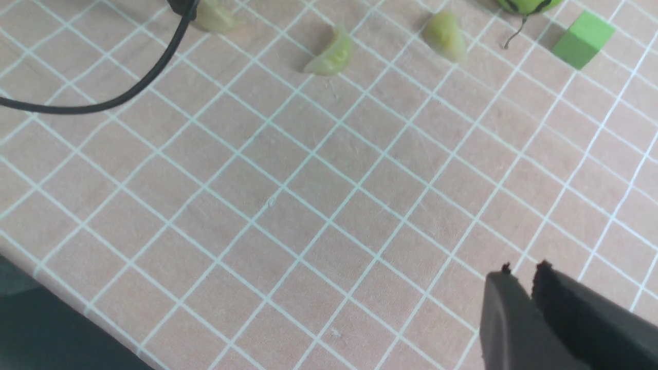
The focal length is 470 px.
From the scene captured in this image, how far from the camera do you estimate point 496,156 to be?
41.7cm

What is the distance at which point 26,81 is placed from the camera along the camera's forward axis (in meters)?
0.388

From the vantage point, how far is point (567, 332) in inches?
3.49

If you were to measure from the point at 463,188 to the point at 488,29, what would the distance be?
0.581 feet

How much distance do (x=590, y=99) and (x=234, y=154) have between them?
0.341 m

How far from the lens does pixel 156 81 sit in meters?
0.402

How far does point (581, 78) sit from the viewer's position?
0.461 m

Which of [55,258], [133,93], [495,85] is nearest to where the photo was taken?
[55,258]

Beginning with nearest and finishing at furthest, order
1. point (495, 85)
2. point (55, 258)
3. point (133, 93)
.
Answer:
point (55, 258) < point (133, 93) < point (495, 85)

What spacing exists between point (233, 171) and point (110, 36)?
0.168 m

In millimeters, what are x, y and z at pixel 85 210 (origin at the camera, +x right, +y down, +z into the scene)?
(-194, 13, 358)

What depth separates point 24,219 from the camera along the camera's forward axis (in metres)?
0.350

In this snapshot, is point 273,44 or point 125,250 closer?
point 125,250

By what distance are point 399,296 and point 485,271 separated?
0.246 feet

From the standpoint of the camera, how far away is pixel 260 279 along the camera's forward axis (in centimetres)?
35.6

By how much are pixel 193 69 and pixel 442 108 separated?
22.6 centimetres

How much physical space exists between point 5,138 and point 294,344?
279 millimetres

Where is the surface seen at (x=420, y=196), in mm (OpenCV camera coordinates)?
(70, 2, 395)

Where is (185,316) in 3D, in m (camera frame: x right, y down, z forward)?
(-0.112, 0.089, 0.341)

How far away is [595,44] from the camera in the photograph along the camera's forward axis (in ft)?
1.421

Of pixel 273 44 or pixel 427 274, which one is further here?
pixel 273 44

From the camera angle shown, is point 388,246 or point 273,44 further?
point 273,44

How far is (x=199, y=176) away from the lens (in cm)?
37.7
